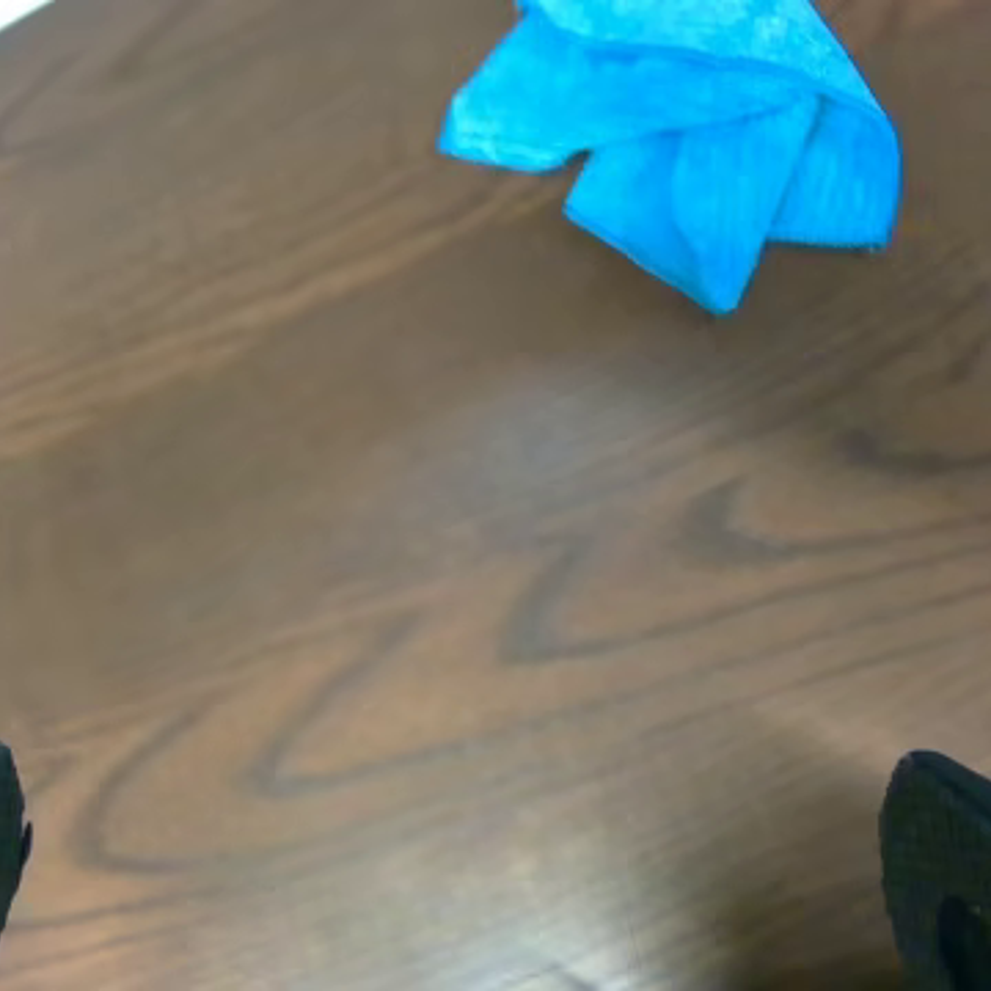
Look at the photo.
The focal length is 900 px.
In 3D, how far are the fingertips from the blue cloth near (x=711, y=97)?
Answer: ~42.3 cm
